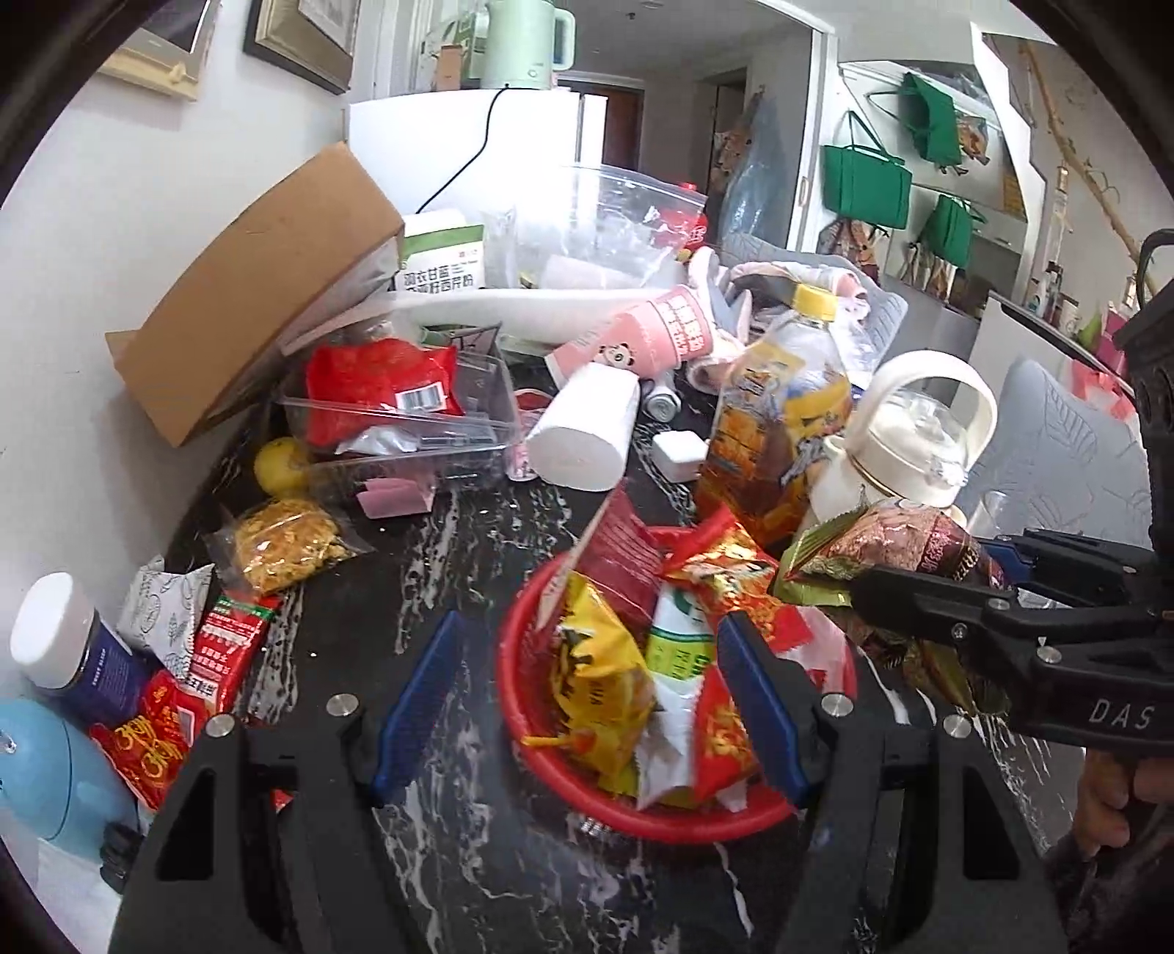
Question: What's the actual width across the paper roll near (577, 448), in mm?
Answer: Around 75 millimetres, I'd say.

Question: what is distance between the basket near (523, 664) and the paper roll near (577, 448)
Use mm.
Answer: About 199 millimetres apart.

